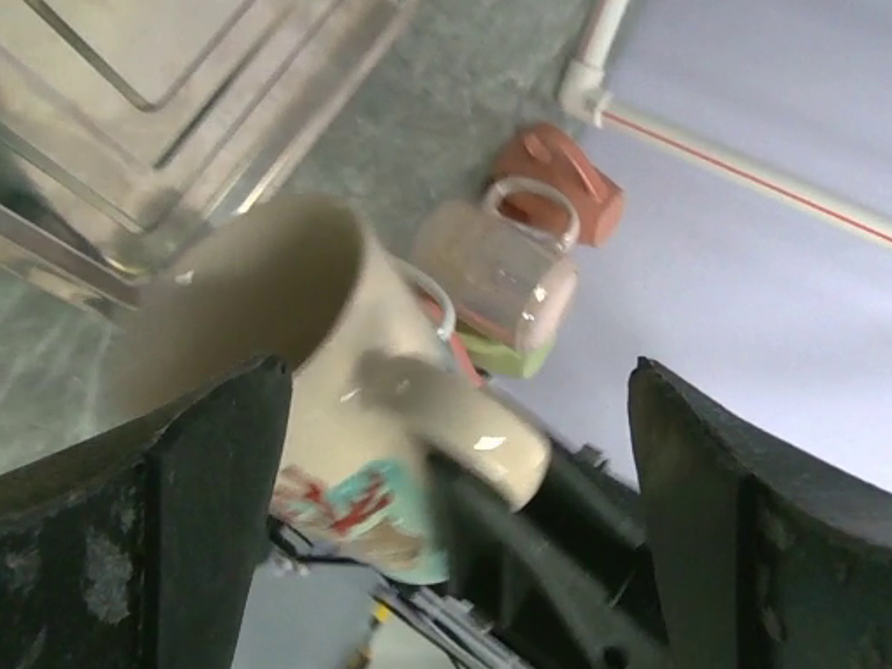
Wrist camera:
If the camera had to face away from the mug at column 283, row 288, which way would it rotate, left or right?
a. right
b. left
a
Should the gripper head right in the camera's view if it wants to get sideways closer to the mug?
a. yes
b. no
b
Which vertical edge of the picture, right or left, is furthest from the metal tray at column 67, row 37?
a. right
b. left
a
